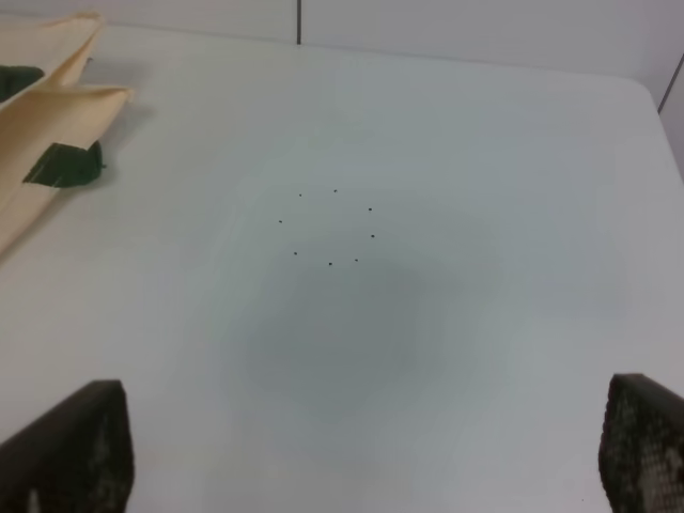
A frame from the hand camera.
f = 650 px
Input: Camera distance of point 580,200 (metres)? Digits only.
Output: 0.557
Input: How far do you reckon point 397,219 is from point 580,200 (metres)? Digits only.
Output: 0.161
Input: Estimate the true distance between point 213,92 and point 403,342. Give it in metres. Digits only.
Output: 0.337
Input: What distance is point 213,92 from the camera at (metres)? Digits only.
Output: 0.640
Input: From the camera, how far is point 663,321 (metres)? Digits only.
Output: 0.474
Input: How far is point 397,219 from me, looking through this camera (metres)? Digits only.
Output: 0.532
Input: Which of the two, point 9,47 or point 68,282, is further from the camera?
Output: point 9,47
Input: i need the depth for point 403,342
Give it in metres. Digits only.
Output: 0.449
